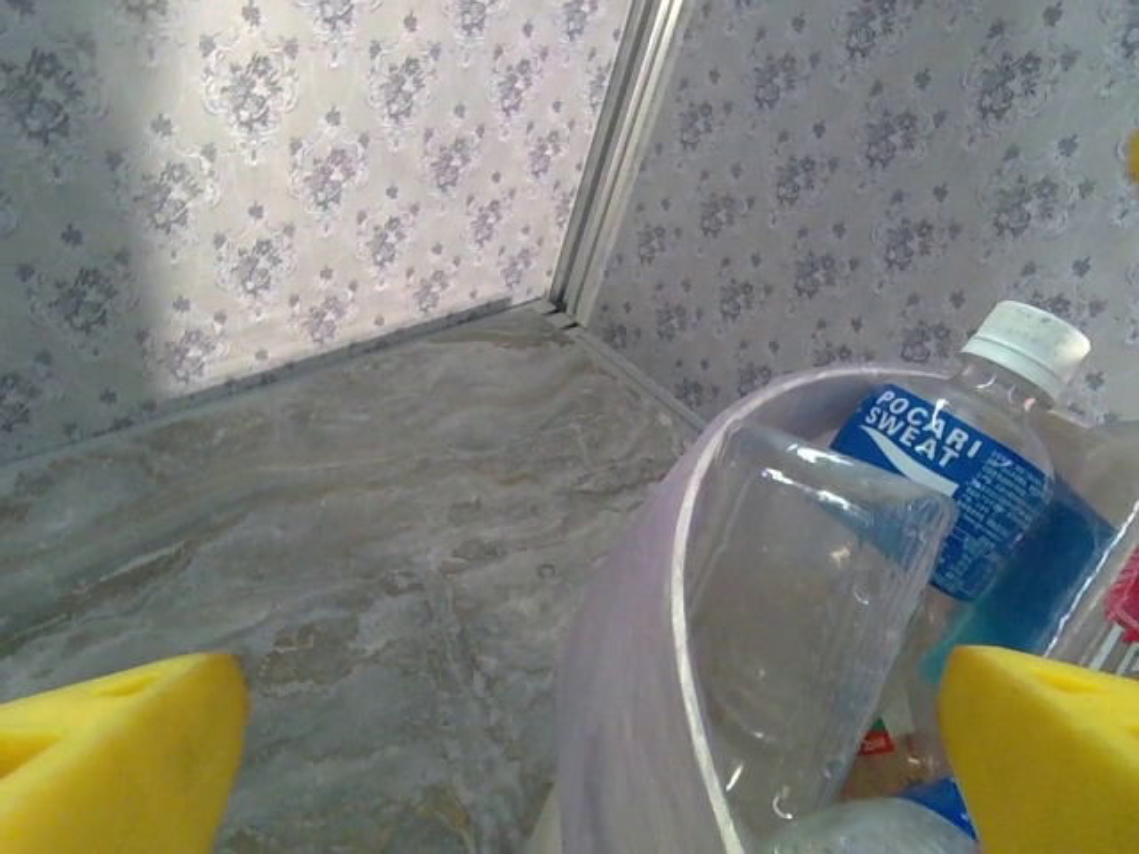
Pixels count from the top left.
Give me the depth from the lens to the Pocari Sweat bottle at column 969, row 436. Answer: About 20.2 centimetres.
